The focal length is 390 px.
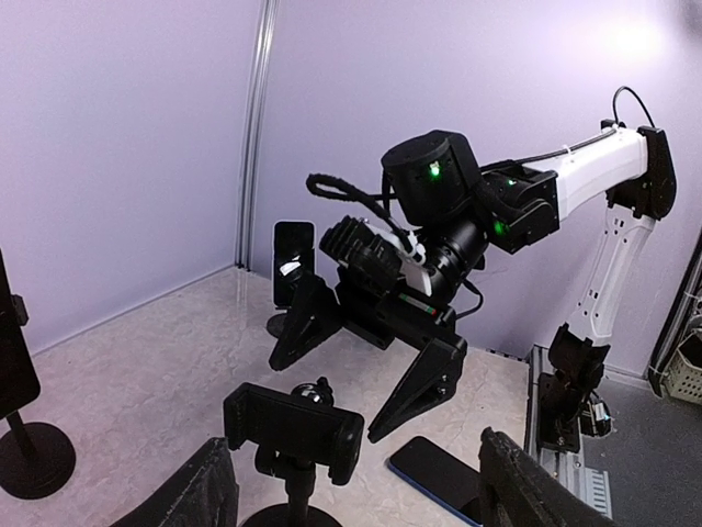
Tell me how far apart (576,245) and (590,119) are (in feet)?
0.800

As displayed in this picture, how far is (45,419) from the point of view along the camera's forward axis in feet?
1.188

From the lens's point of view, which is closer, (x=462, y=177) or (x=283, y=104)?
(x=462, y=177)

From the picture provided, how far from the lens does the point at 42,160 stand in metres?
0.441

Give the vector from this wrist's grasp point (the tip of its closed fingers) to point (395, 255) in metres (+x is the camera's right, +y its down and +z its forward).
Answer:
(0.026, -0.056, 0.148)

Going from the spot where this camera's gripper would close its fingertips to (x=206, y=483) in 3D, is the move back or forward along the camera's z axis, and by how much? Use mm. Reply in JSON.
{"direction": "back", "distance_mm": 20}

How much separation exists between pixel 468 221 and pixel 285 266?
0.391m

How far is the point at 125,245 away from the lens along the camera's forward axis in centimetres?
64.4

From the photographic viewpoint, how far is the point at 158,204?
69.4cm

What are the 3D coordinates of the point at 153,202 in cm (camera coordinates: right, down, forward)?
(-38.7, -12.0, 68.1)

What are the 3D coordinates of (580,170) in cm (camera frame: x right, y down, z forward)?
(22.7, -9.3, 33.2)

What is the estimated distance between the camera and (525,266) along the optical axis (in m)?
0.721

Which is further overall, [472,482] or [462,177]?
[472,482]

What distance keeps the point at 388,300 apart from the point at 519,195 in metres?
0.146

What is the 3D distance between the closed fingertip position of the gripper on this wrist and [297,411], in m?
0.103

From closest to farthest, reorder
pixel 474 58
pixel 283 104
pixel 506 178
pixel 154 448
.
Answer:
1. pixel 506 178
2. pixel 154 448
3. pixel 474 58
4. pixel 283 104

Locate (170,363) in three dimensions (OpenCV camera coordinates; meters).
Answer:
(-0.279, 0.153, 0.539)

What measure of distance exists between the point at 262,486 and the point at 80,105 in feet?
1.978

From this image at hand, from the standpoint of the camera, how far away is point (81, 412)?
0.398 metres

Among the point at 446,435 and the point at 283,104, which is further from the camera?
the point at 283,104

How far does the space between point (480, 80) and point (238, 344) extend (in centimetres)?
64.7

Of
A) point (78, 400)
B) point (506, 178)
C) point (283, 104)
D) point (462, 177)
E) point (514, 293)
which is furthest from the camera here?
point (283, 104)

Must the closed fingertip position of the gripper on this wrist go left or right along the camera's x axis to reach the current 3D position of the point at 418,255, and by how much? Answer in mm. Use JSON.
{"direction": "right", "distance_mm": 42}

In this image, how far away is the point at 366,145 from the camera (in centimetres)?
77.9

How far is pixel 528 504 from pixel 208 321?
680 mm

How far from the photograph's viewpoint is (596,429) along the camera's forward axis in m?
0.495

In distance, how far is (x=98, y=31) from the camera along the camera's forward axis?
0.445 metres
